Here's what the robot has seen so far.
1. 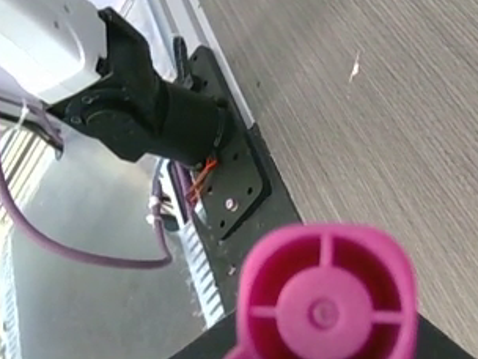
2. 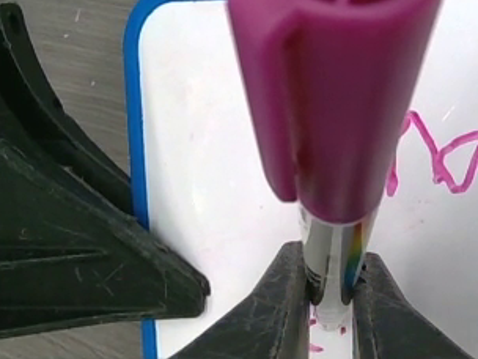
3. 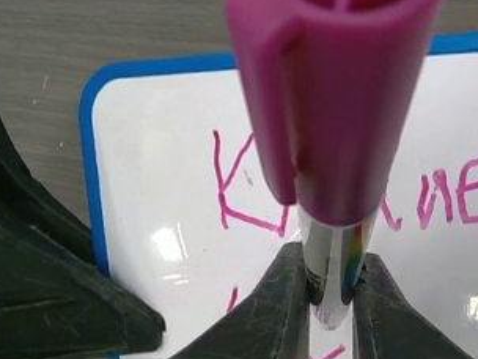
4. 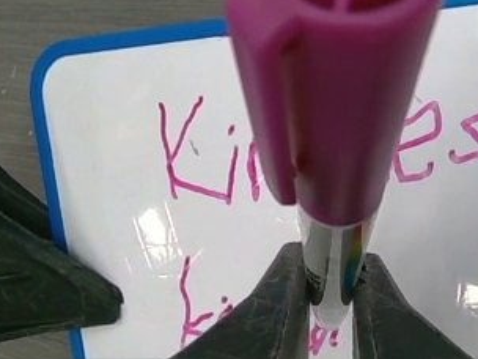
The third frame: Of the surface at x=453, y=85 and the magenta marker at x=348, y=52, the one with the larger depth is the surface at x=453, y=85.
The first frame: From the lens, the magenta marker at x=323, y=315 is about 0.064 m away.
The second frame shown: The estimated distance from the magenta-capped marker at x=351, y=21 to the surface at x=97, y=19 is 0.420 m.
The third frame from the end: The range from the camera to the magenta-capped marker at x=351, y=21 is 0.043 m.
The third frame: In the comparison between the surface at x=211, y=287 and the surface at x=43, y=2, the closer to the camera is the surface at x=211, y=287.
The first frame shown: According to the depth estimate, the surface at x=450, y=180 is 0.351 m from the camera.
